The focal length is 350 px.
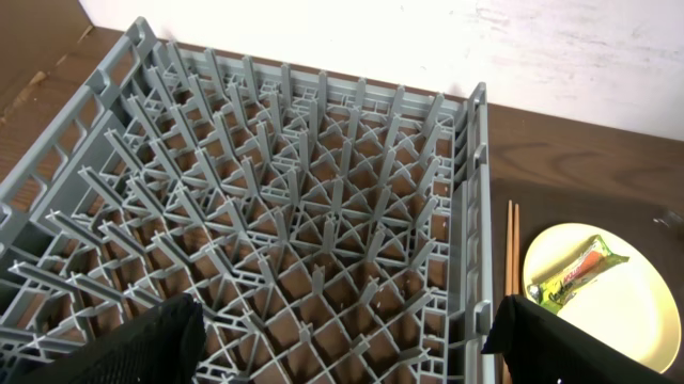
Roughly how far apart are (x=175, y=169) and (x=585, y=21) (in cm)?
56.8

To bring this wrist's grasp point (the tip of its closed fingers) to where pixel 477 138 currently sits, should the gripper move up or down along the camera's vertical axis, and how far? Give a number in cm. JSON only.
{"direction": "up", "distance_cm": 10.2}

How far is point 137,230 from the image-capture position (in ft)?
1.382

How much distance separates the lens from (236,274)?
1.314 feet

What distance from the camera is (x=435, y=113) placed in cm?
50.0

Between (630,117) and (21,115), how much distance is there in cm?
94.5

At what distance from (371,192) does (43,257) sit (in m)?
0.392

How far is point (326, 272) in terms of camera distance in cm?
41.1

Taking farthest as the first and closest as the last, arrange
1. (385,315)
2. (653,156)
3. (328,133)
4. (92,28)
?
(92,28) > (653,156) > (328,133) > (385,315)

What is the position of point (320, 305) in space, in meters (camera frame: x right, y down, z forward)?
(-0.028, 0.127, 0.390)

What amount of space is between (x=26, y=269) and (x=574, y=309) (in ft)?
1.929

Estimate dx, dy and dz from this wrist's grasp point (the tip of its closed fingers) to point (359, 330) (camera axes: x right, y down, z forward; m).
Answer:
(0.017, 0.118, 0.287)

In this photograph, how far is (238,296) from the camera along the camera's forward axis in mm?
381

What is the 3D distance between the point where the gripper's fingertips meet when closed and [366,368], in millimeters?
300

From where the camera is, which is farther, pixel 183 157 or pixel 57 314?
pixel 183 157

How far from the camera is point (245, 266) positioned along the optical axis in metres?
0.406

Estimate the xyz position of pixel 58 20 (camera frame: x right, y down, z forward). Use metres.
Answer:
(-0.456, -0.274, 0.547)

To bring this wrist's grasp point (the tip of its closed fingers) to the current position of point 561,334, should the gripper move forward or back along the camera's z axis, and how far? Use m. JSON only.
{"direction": "back", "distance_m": 0.025}

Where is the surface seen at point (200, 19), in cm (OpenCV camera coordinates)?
(-23.2, -27.9, 55.3)

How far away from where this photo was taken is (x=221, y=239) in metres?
0.414

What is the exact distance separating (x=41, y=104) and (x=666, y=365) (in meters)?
0.886

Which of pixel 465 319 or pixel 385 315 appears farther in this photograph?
pixel 385 315

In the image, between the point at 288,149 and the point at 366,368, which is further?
the point at 288,149

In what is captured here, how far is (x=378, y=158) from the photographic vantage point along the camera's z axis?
1.613 ft

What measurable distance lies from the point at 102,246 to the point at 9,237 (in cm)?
8.1

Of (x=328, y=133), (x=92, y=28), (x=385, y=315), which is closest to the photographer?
(x=385, y=315)

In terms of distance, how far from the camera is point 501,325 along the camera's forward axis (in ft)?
0.311
